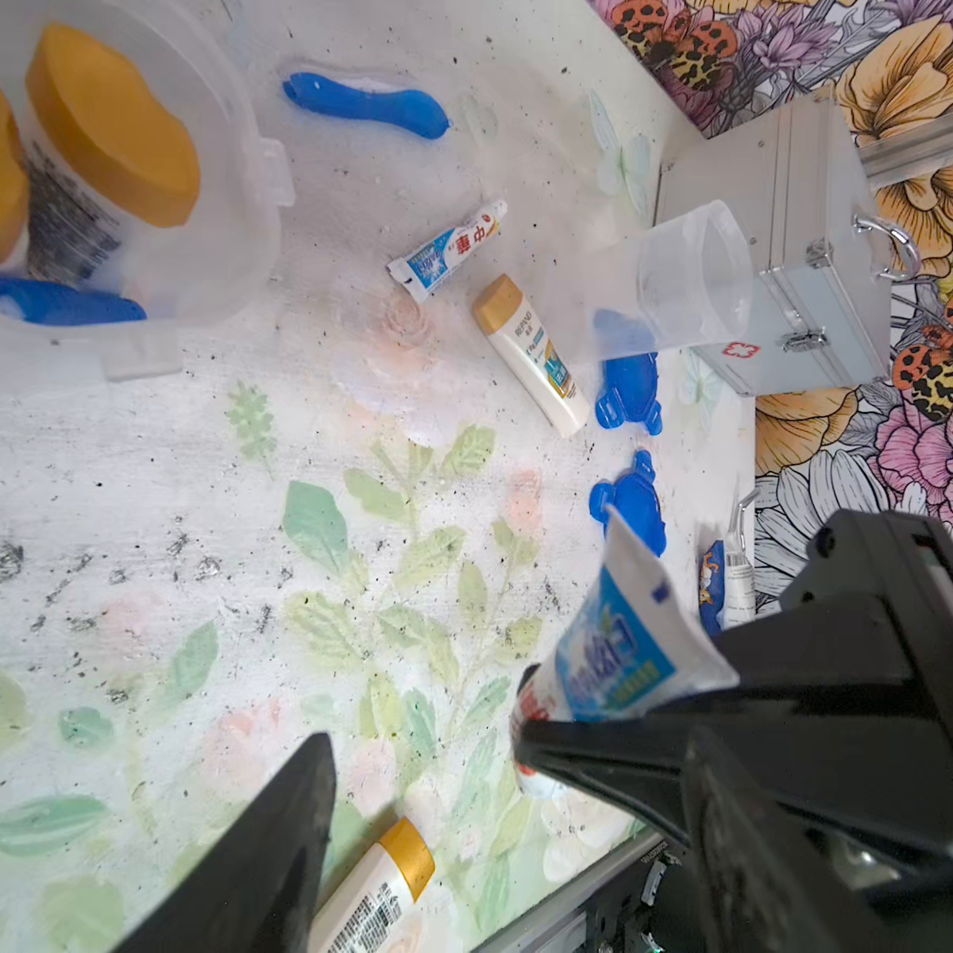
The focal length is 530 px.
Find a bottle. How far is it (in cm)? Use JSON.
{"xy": [503, 312], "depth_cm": 36.3}
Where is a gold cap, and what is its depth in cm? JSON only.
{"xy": [403, 842], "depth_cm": 29.8}
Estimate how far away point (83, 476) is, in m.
0.217
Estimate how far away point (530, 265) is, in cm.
41.8
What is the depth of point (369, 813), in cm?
30.3
